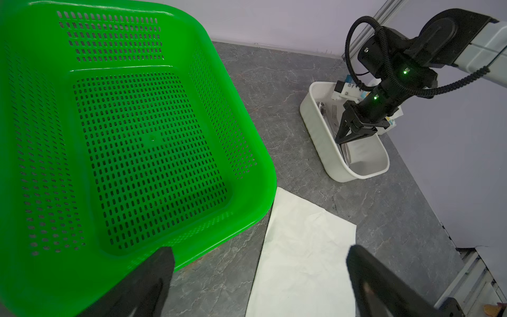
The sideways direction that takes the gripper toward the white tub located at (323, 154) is right.
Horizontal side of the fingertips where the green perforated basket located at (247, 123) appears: left
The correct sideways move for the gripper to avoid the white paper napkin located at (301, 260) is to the left.
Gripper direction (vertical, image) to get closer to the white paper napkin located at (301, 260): down.
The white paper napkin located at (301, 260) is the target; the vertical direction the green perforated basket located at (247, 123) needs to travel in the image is down.
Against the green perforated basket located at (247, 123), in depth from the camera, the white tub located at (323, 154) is farther.
